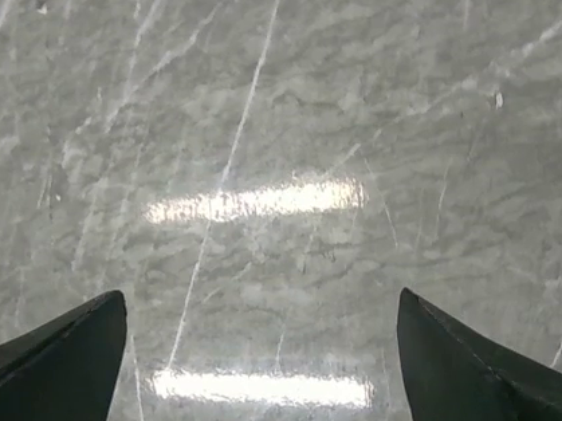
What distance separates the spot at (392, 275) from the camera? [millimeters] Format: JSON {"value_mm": 319}
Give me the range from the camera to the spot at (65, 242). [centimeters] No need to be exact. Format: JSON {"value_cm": 42}
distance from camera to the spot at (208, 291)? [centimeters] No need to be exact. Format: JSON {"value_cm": 36}
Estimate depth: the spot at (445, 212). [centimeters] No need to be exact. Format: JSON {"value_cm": 31}
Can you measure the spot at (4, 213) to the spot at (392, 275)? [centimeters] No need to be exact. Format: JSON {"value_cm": 33}
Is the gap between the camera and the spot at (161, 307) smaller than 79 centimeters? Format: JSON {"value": true}
